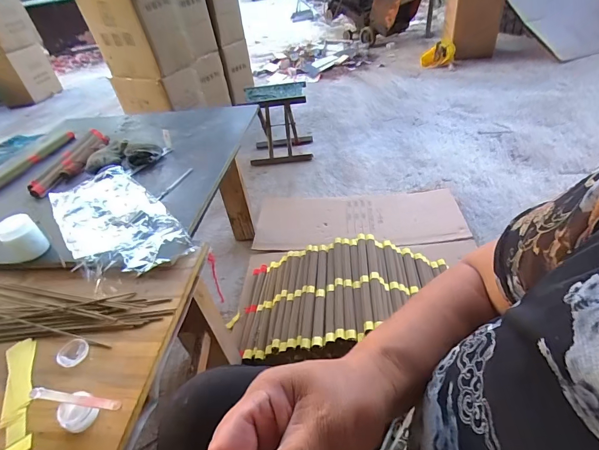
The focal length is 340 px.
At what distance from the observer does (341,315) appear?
812 mm

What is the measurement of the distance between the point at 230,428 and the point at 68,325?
0.449 m

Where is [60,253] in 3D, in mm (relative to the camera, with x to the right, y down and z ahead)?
(-414, 48, 596)

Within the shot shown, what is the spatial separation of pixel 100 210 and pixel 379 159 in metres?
1.169

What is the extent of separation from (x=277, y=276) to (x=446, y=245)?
533 mm

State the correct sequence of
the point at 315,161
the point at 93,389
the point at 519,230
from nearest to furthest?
the point at 519,230 < the point at 93,389 < the point at 315,161

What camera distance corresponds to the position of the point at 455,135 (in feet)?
5.299

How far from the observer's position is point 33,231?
1.977 feet

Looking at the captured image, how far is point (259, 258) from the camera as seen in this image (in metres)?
1.159

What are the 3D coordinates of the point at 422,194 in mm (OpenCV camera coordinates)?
(467, -115, 1304)

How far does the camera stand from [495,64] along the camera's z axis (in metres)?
2.200

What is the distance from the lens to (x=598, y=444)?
12.5 cm

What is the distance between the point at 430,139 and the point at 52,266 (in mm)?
1529

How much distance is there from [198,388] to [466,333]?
0.285m

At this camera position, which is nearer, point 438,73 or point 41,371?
point 41,371

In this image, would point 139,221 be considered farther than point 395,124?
No

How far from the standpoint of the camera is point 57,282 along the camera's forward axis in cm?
57.2

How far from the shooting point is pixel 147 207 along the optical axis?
2.190 feet

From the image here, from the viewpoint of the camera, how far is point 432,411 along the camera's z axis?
0.209 meters

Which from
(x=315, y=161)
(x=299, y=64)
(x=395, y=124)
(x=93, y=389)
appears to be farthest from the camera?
(x=299, y=64)

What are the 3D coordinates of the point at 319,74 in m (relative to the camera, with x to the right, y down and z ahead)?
(0.148, -1.097, 2.519)

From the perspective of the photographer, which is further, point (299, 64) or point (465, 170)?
point (299, 64)

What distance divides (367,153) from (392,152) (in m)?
0.110
